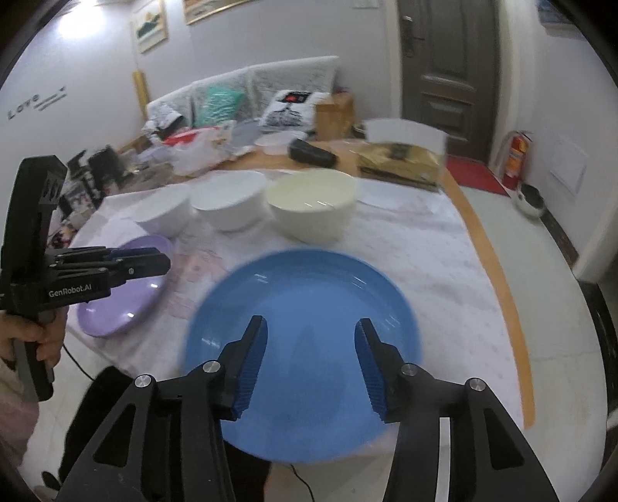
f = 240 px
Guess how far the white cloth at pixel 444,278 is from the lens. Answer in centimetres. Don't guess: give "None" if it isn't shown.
24.8 cm
